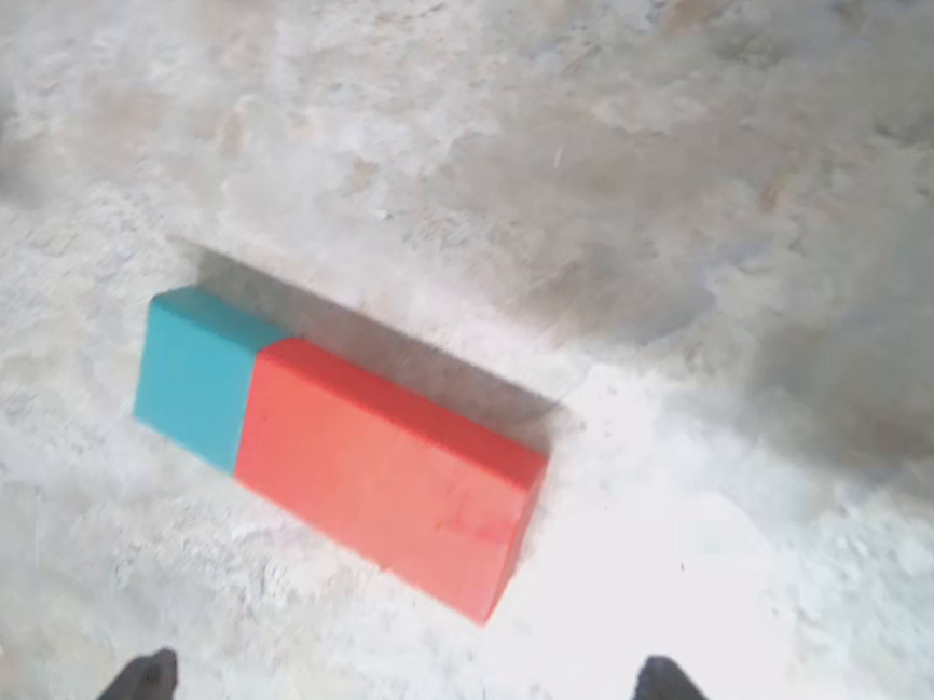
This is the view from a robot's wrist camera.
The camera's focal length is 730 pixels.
the long red block located at (380, 466) depth (from camera) - 143 mm.
the teal block located at (207, 340) depth (from camera) - 159 mm.
the long red block located at (380, 466) width (real) - 32 mm.
the long red block located at (380, 466) maximum length - 62 mm.
